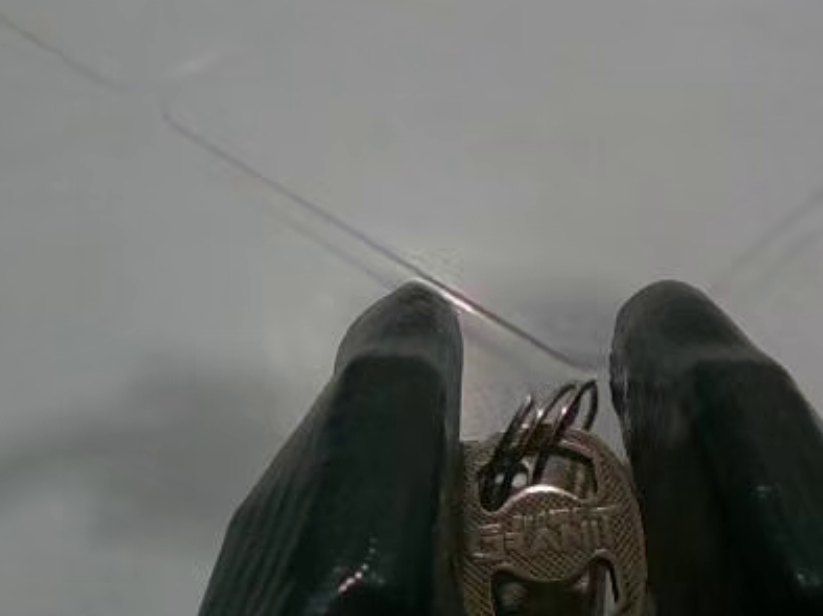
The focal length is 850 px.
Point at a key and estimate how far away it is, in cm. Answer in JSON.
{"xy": [550, 562], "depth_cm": 8.6}
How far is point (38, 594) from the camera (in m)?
0.092
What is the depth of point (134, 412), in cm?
10.9
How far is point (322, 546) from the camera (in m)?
0.061
